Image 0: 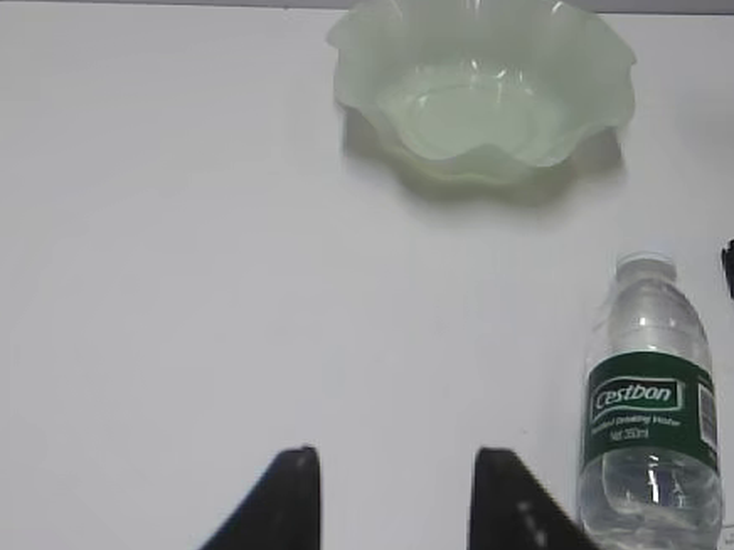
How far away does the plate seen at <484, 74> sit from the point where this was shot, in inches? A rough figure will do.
Estimated at 25 inches.
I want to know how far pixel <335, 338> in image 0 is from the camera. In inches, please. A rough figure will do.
Estimated at 18 inches.
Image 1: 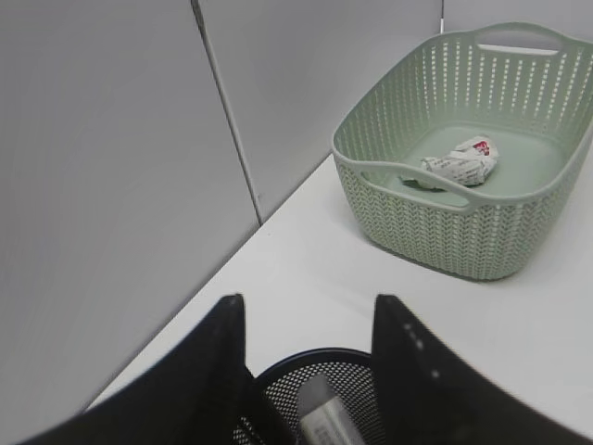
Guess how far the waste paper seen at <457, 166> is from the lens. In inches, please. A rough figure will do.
16 inches.
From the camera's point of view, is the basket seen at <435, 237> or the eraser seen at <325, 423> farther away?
I'd go with the basket.
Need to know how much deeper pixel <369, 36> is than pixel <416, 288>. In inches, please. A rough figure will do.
Something like 6 inches.
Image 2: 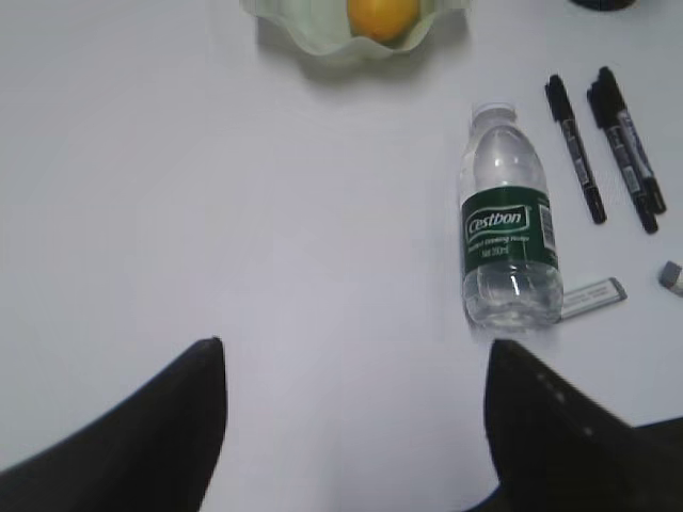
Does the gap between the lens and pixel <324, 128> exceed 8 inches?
Yes
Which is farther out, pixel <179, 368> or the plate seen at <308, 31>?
The plate seen at <308, 31>, it's more distant.
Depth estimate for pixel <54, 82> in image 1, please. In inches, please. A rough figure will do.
Depth: 9 inches.
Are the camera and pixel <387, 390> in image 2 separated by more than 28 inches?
No
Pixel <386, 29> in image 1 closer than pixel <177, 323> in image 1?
No
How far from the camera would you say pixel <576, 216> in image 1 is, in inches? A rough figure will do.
The camera is 14 inches from pixel <576, 216> in image 1.
